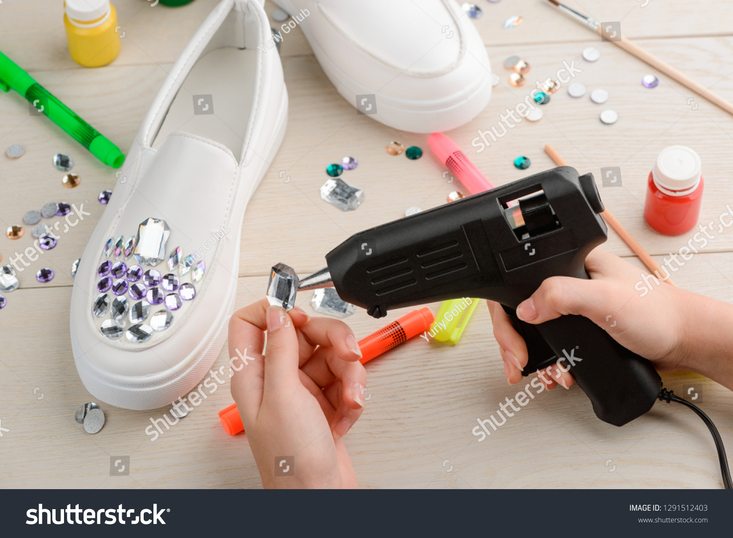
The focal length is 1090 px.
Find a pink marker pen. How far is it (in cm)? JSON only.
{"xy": [458, 163], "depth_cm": 64.2}
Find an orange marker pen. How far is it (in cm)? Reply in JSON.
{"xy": [367, 353], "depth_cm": 59.3}
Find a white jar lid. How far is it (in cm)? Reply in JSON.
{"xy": [677, 169], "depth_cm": 58.2}
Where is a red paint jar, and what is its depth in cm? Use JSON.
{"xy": [674, 191], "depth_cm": 59.5}
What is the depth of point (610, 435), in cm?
57.3
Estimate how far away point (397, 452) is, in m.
0.58
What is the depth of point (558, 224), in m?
0.51
